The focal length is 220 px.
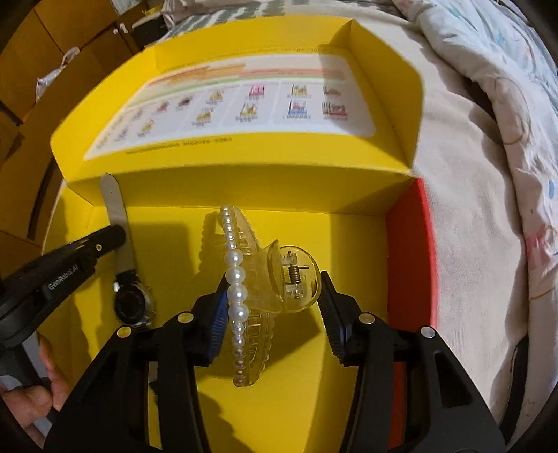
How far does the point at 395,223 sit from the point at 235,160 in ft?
0.36

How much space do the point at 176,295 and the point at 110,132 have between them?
7.64 inches

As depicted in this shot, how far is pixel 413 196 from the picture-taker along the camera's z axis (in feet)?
0.35

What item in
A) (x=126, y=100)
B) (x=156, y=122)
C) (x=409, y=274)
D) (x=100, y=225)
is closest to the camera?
(x=409, y=274)

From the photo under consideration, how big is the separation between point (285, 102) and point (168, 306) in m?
0.18

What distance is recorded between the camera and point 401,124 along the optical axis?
0.353 feet

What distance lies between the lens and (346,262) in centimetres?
14.0

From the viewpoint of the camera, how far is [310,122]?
0.425 ft

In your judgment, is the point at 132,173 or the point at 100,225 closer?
the point at 132,173

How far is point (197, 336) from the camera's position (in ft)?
0.23

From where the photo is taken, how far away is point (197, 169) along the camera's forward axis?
0.13m

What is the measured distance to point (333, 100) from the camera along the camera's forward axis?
142mm

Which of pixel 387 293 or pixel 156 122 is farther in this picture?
pixel 156 122

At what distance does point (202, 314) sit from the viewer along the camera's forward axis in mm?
79

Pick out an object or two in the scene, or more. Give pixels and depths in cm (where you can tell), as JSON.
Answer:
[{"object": "printed lid", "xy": [244, 105], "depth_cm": 14.8}, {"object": "bedding", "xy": [488, 174]}, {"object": "whole watch", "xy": [134, 301], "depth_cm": 13.1}]

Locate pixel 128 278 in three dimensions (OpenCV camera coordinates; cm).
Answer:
(-11.9, 4.5, 14.2)

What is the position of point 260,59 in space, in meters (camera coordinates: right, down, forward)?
(-0.018, -0.196, 0.203)

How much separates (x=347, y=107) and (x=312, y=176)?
0.219 feet
